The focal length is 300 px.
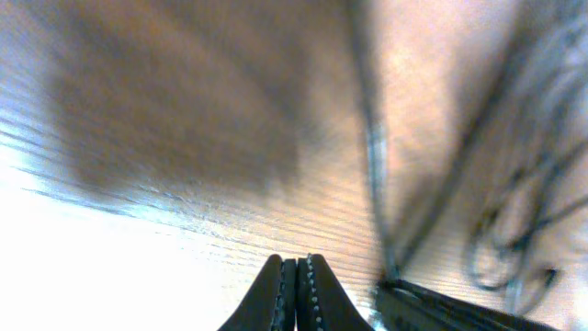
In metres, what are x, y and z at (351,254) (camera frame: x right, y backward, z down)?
(0.029, -0.155, 0.046)

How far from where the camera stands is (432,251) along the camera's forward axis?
0.637 ft

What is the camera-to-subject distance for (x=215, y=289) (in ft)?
0.398

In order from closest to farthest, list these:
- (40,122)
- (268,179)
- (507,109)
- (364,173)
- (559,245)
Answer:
(40,122) → (268,179) → (364,173) → (507,109) → (559,245)

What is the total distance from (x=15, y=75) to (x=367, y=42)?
0.109 m

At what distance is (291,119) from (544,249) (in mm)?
333

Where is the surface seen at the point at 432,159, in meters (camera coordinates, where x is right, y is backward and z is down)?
(0.074, -0.162, -0.003)

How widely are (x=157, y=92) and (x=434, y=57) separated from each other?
0.391ft

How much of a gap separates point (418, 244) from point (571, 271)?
0.352 meters

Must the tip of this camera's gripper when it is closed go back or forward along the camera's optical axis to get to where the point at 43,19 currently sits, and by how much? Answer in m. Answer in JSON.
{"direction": "back", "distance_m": 0.024}

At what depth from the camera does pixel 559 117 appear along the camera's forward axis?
0.720 feet

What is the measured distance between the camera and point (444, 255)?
0.203 meters

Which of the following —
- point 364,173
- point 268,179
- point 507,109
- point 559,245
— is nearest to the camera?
point 268,179

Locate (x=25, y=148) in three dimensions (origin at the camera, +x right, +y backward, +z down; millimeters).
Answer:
(-71, -77, -4)

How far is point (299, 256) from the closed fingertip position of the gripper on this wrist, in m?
0.043

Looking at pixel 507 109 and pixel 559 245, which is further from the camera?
pixel 559 245

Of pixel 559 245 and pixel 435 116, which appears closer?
pixel 435 116

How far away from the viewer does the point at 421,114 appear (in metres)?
0.146

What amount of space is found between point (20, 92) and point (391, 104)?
0.127 meters

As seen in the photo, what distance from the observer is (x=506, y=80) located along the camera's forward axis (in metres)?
0.171

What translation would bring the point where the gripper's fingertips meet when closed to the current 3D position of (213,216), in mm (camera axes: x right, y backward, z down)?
(-30, -15, -15)

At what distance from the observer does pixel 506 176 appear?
20.9 centimetres

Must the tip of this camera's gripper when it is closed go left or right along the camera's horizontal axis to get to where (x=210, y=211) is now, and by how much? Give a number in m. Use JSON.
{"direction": "left", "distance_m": 0.030}

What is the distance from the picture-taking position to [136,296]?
0.106 metres

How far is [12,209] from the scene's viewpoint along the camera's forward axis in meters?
0.080

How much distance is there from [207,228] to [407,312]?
0.372 feet

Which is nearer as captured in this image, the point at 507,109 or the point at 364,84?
the point at 364,84
